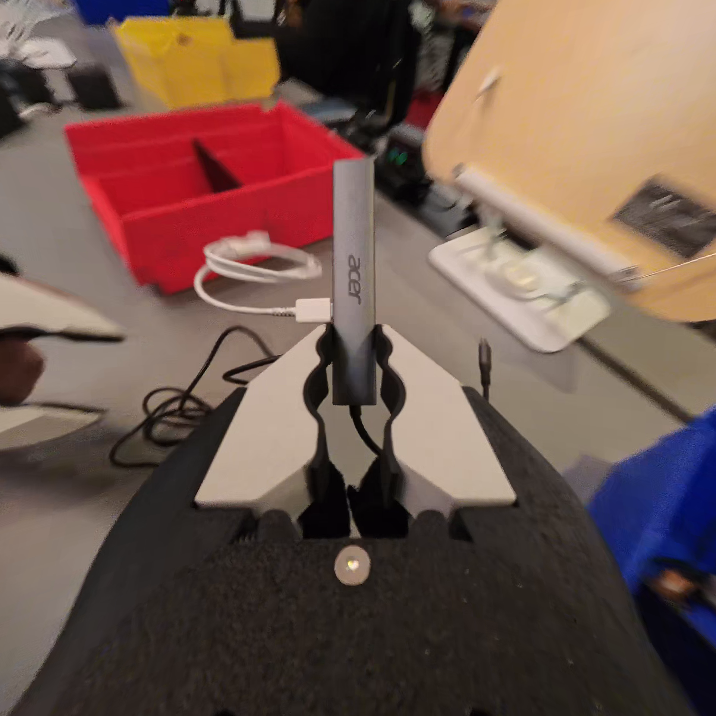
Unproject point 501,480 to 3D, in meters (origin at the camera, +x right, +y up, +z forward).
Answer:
(0.032, -0.027, 0.067)

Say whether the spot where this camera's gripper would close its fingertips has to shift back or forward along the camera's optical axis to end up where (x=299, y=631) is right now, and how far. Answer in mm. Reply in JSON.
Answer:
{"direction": "back", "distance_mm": 110}

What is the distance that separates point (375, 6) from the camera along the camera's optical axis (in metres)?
0.87

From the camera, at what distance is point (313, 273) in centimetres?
40.3

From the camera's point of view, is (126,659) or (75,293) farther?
(75,293)

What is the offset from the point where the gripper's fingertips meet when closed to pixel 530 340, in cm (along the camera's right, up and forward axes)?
(21.3, 0.6, 21.9)

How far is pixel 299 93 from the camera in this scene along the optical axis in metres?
0.81

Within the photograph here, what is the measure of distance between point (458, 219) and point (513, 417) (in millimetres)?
364

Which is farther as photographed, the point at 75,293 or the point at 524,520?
the point at 75,293

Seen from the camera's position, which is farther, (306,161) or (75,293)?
(306,161)

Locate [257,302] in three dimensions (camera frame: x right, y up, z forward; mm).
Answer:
(-121, 67, 363)

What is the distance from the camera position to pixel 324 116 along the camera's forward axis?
0.67 m

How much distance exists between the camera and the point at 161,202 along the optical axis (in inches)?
17.41

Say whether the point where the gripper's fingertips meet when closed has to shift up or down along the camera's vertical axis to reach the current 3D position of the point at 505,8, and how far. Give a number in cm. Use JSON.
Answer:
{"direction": "up", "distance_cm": 32.5}

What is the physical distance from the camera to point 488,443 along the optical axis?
0.248 ft

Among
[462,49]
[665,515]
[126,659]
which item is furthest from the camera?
[462,49]

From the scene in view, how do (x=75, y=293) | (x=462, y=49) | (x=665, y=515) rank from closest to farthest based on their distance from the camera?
(x=665, y=515) → (x=75, y=293) → (x=462, y=49)

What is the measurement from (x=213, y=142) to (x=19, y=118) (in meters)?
0.43

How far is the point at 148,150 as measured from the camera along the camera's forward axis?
0.40 meters

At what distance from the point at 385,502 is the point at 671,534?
255 millimetres

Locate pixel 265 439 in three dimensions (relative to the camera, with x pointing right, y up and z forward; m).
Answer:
(-0.024, -0.021, 0.077)

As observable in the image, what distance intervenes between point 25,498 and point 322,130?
1.638 ft

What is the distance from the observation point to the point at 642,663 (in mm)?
43

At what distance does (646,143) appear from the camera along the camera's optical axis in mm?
248

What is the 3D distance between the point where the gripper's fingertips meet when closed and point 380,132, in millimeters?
704

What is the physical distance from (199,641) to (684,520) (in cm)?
39.0

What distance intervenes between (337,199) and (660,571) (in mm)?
373
